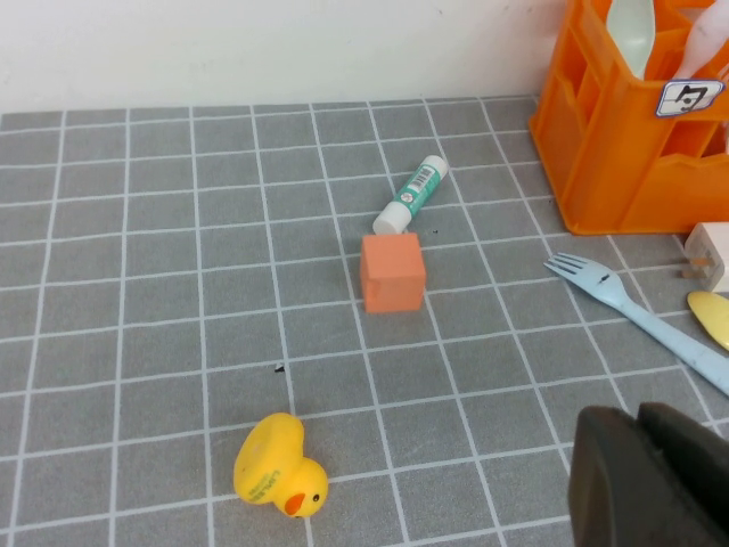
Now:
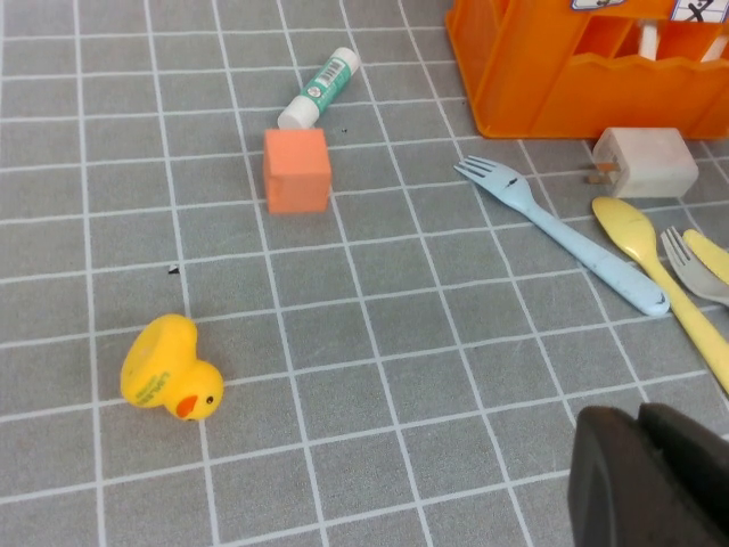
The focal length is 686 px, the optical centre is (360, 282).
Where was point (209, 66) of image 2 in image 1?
[309, 177]
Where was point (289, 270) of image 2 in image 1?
[387, 368]
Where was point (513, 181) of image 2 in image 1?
[605, 278]
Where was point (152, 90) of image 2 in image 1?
[259, 201]
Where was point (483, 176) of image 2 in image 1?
[574, 272]
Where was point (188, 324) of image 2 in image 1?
[295, 422]
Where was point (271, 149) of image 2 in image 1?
[368, 254]
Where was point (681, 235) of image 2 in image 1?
out of view
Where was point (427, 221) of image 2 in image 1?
[519, 318]
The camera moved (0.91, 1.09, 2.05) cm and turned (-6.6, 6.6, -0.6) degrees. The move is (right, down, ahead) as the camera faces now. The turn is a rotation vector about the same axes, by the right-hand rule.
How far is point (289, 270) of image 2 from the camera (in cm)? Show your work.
Same point in image 1: (387, 368)
Lens distortion: small
Corrected for the turn = (387, 368) rotated by (6.6, -6.6, 0.6) degrees = (307, 288)
Parallax in x = 307 − 289 = 18 px
Pixels from centre = 307 − 360 = -53 px
Depth = (focal length × move right − pixels from centre × move ahead) ÷ parallax = (686 × 0.91 − (-53) × 2.05) ÷ 18 = (624.26 − (-108.65)) ÷ 18 = 732.91 ÷ 18 = 40.7 cm
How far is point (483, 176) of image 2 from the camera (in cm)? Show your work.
Same point in image 1: (574, 272)
Lens distortion: small
Corrected for the turn = (574, 272) rotated by (6.6, -6.6, 0.6) degrees = (492, 196)
Parallax in y = 196 − 176 = 20 px
Pixels from centre = 196 − 282 = -86 px
Depth = (focal length × move down − pixels from centre × move ahead) ÷ parallax = (686 × 1.09 − (-86) × 2.05) ÷ 20 = (747.74 − (-176.3)) ÷ 20 = 924.04 ÷ 20 = 46.2 cm
